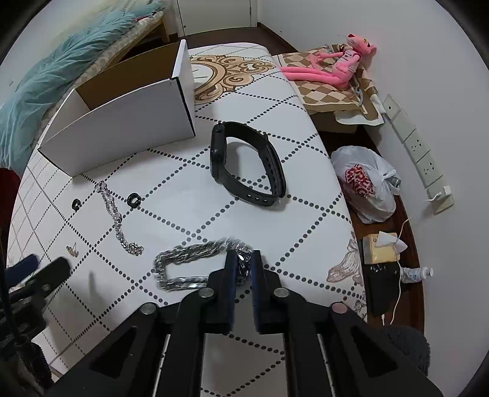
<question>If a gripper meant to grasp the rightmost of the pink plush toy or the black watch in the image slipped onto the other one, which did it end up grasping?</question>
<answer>the black watch</answer>
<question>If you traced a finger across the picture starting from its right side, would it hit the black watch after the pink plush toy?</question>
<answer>yes</answer>
